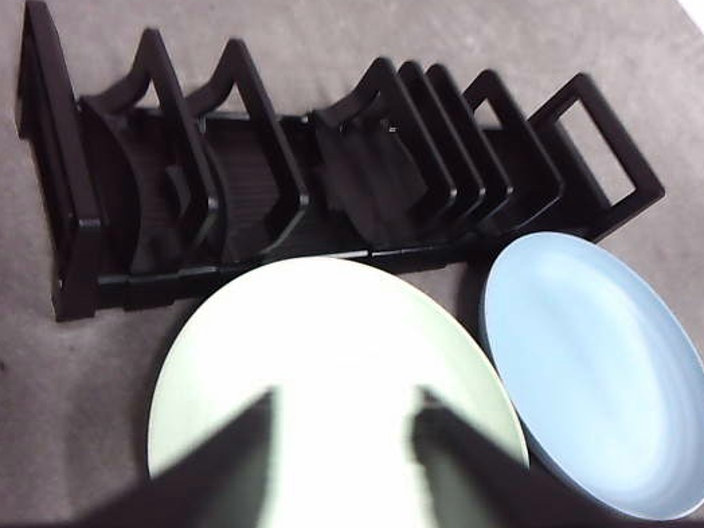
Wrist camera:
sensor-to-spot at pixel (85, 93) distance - 0.355 meters.
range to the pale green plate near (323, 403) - 0.321 meters.
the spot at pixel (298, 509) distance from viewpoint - 0.285 meters.
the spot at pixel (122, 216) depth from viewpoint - 0.297 meters.
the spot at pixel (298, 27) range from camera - 0.481 meters.
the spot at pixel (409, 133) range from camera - 0.361 meters.
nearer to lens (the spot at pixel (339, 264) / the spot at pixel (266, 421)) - The spot at pixel (266, 421).
